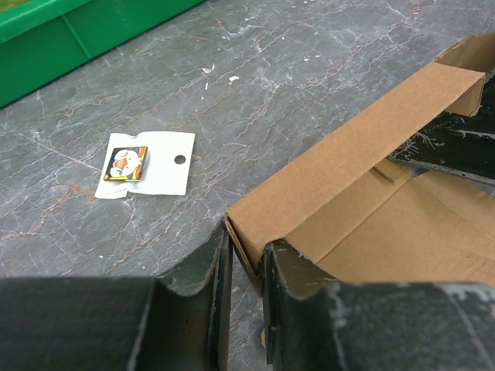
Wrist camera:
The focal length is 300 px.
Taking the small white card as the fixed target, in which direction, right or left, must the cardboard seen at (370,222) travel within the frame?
left

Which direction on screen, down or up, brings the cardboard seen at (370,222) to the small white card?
up

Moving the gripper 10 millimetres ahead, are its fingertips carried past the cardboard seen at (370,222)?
no

